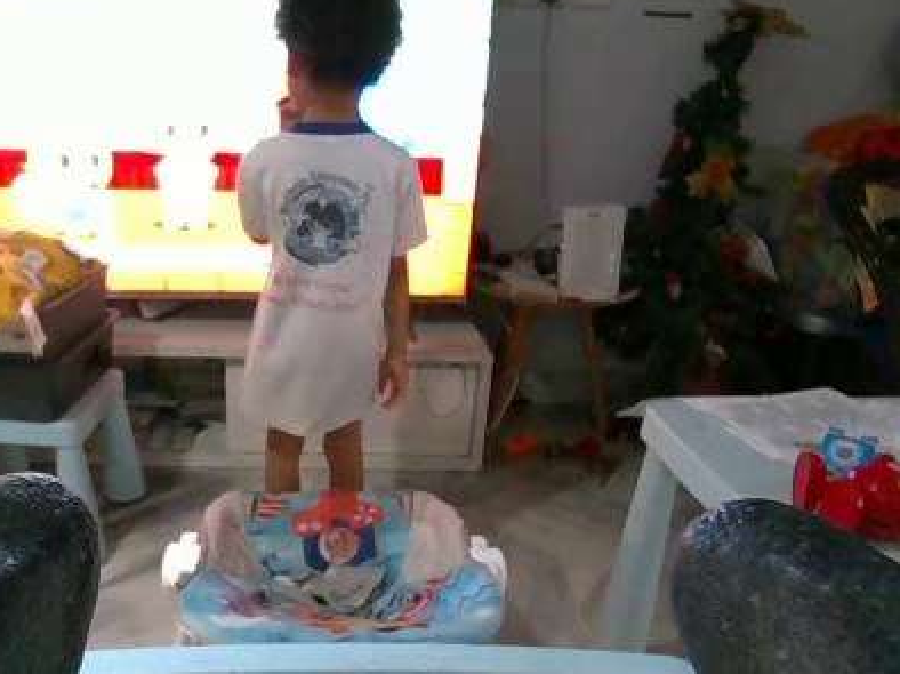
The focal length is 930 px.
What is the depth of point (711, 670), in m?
0.100
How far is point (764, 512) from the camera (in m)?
0.092
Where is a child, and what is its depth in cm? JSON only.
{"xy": [325, 190], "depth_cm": 126.8}
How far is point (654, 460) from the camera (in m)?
1.212
